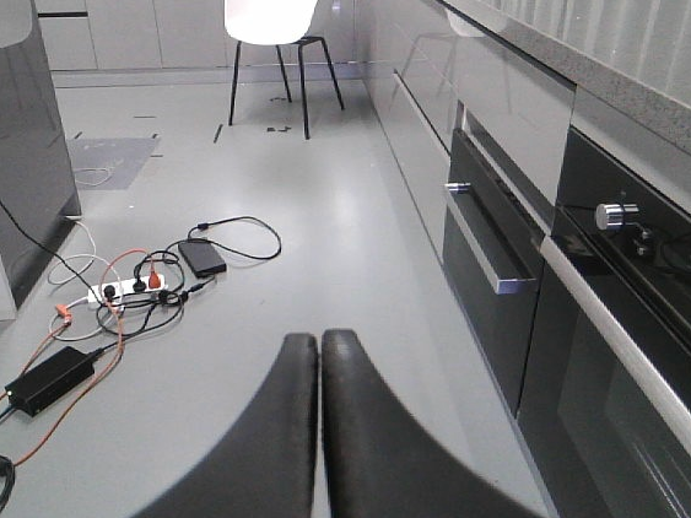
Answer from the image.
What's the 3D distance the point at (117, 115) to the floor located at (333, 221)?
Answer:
5.5 feet
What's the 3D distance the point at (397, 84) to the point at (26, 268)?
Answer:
4.7 feet
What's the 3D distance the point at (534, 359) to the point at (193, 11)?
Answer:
10.4 feet
